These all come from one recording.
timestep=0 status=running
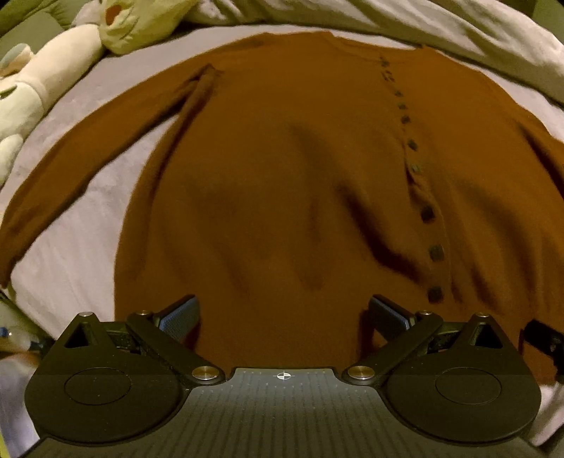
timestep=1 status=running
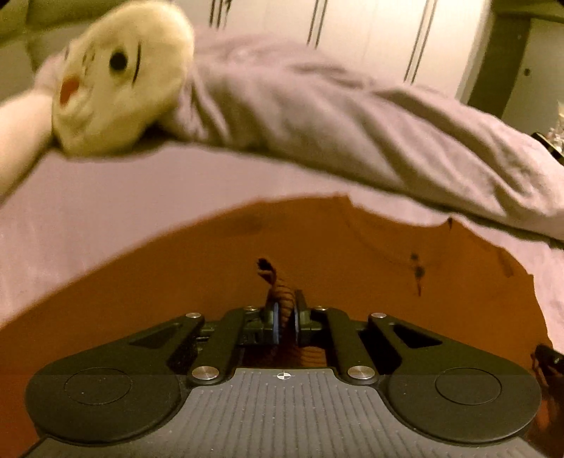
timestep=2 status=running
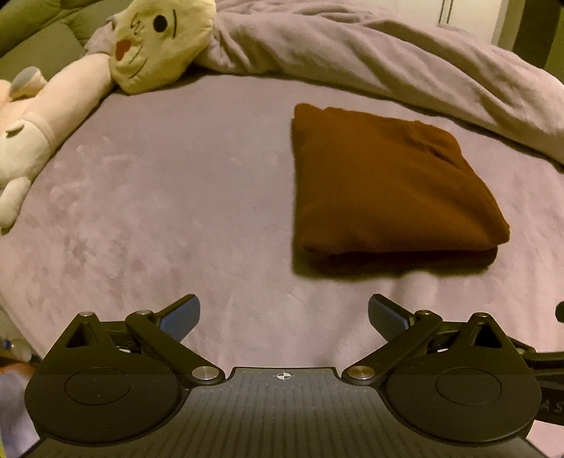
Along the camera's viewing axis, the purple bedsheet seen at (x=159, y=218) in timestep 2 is 10.6 inches out.
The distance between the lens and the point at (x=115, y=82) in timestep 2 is 18.8 inches.
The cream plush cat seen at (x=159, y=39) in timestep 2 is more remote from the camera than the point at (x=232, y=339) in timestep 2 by 7.0 inches.
